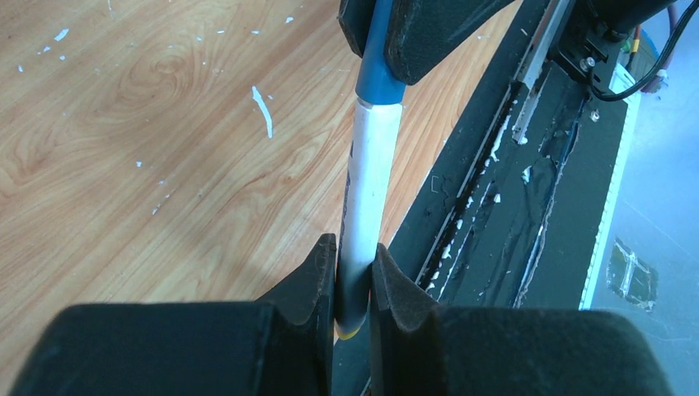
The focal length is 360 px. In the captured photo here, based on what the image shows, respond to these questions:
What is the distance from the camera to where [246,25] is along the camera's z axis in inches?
8.75

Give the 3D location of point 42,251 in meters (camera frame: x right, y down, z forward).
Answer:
(-0.141, 0.022, 0.157)

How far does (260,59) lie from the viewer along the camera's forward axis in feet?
0.723

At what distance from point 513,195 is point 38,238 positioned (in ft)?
0.940

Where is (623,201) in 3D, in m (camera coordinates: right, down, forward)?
(0.239, 0.000, 0.315)

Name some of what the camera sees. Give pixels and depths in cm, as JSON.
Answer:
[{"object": "blue pen cap", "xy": [382, 62], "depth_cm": 8.2}, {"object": "thin white scrap", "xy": [264, 111], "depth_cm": 21.3}]

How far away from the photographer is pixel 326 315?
79mm

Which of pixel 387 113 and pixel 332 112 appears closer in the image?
pixel 387 113

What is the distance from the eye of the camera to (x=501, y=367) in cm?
3.1

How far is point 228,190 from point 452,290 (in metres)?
0.151

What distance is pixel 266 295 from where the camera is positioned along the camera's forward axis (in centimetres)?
8.5

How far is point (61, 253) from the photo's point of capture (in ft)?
0.524

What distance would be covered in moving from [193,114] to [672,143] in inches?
17.98

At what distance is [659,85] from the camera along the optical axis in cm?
38.9

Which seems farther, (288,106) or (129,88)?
(288,106)

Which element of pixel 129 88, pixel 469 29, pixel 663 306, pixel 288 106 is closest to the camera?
pixel 469 29

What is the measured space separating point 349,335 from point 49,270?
0.452ft

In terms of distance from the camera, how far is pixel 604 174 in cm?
31.4
